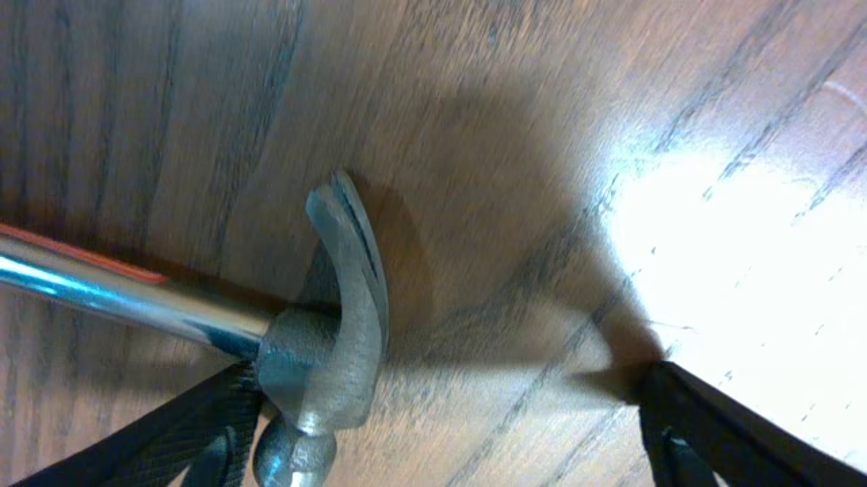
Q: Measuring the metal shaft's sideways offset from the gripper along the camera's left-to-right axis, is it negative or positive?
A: Negative
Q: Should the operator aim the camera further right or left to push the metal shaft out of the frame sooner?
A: Right
